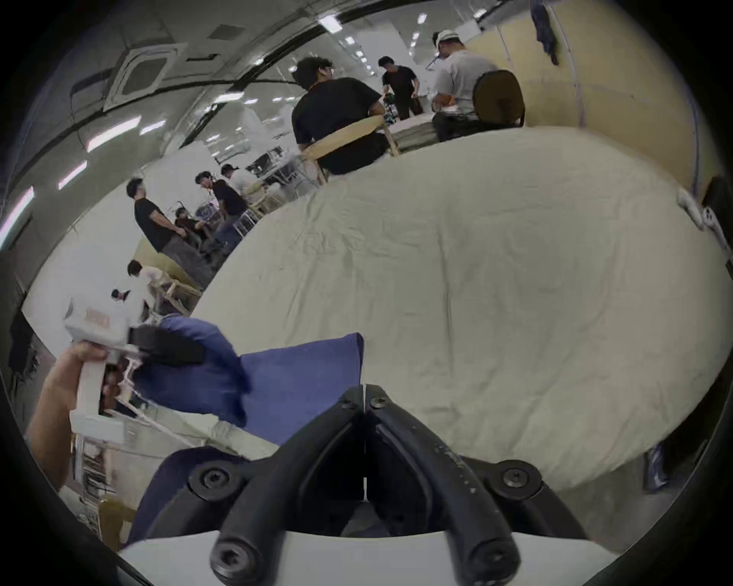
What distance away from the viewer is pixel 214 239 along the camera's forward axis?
2936 mm

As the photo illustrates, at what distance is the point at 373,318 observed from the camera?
1.043 ft

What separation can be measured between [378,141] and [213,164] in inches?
257.99

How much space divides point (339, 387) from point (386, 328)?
0.10 metres

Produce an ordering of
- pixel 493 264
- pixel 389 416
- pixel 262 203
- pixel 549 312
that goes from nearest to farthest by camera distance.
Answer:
pixel 389 416 → pixel 549 312 → pixel 493 264 → pixel 262 203

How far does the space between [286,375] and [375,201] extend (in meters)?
0.52

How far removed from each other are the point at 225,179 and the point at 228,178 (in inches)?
2.32

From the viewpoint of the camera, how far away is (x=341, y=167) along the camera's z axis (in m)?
1.25

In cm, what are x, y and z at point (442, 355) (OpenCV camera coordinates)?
(8.8, 7.2, 23.5)

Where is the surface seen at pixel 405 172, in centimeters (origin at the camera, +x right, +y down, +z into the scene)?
(13.6, -42.6, 67.7)

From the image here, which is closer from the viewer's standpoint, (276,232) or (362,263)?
(362,263)

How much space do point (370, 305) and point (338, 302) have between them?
0.07m

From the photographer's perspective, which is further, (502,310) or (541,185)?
(541,185)

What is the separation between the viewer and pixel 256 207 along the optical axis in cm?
288.6

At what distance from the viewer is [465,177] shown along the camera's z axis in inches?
19.04

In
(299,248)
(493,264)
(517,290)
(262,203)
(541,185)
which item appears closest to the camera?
(517,290)

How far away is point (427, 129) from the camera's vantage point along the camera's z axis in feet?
4.95

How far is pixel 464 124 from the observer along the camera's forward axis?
1115mm

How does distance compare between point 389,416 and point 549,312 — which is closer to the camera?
point 389,416

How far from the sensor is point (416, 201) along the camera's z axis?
19.59 inches

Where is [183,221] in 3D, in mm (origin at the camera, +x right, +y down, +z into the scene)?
(-2886, -1139, 2470)

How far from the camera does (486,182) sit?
429mm

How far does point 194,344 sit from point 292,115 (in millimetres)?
1366
